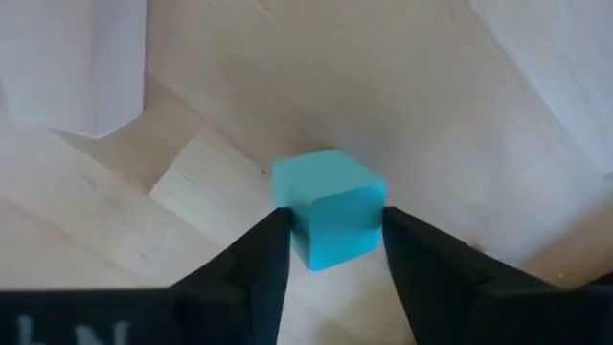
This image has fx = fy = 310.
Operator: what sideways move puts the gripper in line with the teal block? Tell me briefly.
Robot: From here, 0.3 cm to the left.
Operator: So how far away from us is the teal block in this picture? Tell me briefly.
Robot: Roughly 10.0 cm from the viewpoint.
